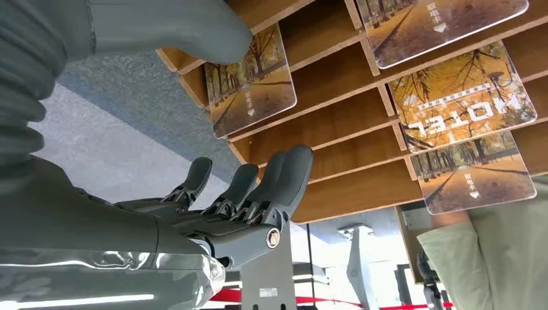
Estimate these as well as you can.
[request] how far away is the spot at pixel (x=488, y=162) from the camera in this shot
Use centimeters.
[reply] about 14.9 cm
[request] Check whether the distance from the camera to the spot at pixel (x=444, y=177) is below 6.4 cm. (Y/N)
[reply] N
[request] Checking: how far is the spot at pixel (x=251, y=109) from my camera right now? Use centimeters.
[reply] about 14.4 cm
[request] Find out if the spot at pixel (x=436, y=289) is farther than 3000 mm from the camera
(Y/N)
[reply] N
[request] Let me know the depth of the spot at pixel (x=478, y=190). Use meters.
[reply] about 0.151 m
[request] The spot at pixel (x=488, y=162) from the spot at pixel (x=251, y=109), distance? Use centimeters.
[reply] about 13.1 cm
